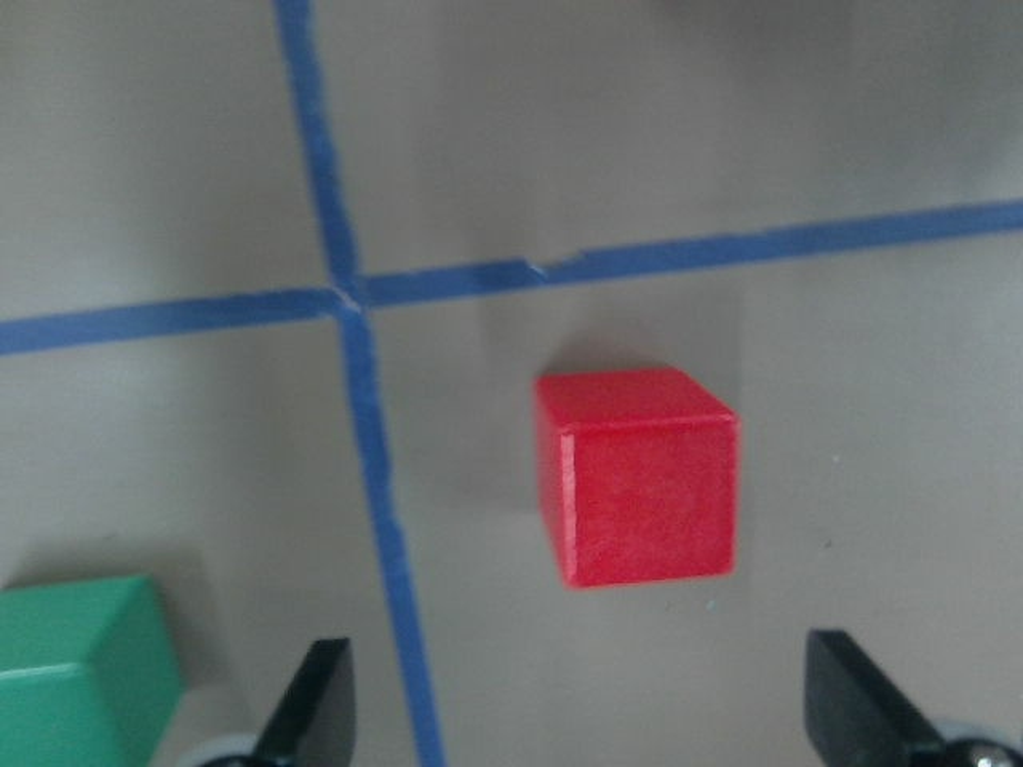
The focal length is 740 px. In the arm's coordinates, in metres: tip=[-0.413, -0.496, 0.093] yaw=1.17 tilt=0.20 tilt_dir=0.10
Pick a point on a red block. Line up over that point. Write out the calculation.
Red block: pixel (636, 446)
Going straight down, the gripper lands at: (524, 478)
Error right in the picture ~ 0.024 m
Error up in the picture ~ 0.030 m
Picture right, in the arm's axes = (cos(yaw), sin(yaw)) = (cos(1.17), sin(1.17)) = (0.390, 0.921)
Picture up, in the arm's axes = (-sin(yaw), cos(yaw)) = (-0.921, 0.390)
Move = error right * picture right + error up * picture up = 0.024 * (0.390, 0.921) + 0.030 * (-0.921, 0.390) = (-0.018, 0.034) m
Target = tip + move = (-0.413, -0.496) + (-0.018, 0.034) = (-0.431, -0.462) m
Length of the move = sqrt((-0.018)**2 + 0.034**2) = 0.038 m
Lined up before the move (within 0.02 m)? 0.038 >= 0.02, so no
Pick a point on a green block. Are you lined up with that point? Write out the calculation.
Green block: pixel (90, 683)
Going straight down, the gripper lands at: (524, 478)
Error right in the picture ~ -0.126 m
Error up in the picture ~ -0.034 m
Picture right, in the arm's axes = (cos(yaw), sin(yaw)) = (cos(1.17), sin(1.17)) = (0.390, 0.921)
Picture up, in the arm's axes = (-sin(yaw), cos(yaw)) = (-0.921, 0.390)
Move = error right * picture right + error up * picture up = -0.126 * (0.390, 0.921) + (-0.034) * (-0.921, 0.390) = (-0.018, -0.129) m
Target = tip + move = (-0.413, -0.496) + (-0.018, -0.129) = (-0.431, -0.625) m
Length of the move = sqrt((-0.018)**2 + (-0.129)**2) = 0.130 m
Lined up (within 0.02 m)? 0.130 >= 0.02, so no
